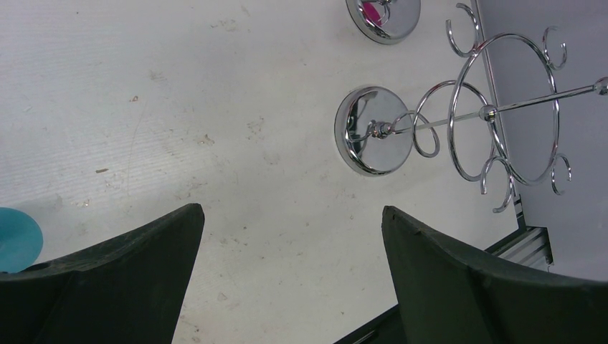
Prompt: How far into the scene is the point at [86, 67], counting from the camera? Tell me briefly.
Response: The point at [86, 67] lies at roughly 0.349 m from the camera.

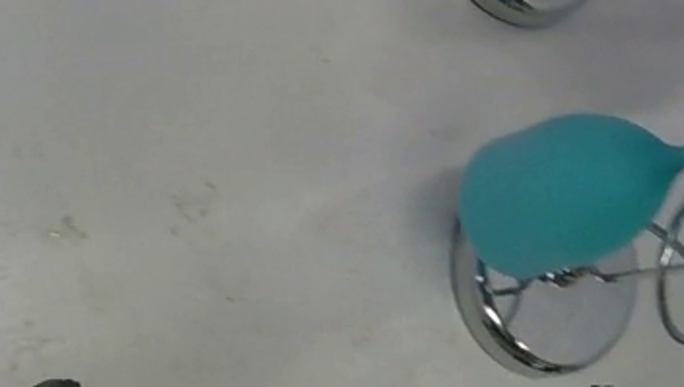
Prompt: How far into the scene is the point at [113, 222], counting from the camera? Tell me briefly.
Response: The point at [113, 222] lies at roughly 0.451 m from the camera.

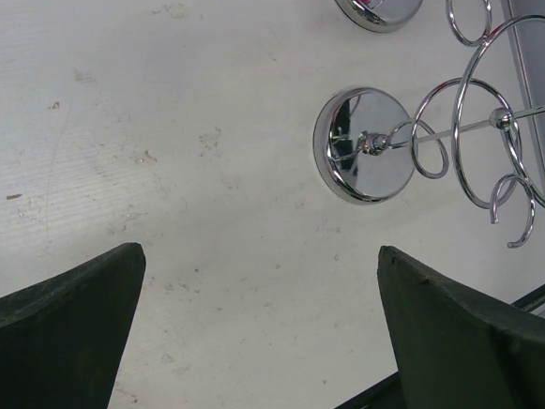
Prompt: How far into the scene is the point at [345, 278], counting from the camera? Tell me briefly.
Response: The point at [345, 278] lies at roughly 0.505 m from the camera.

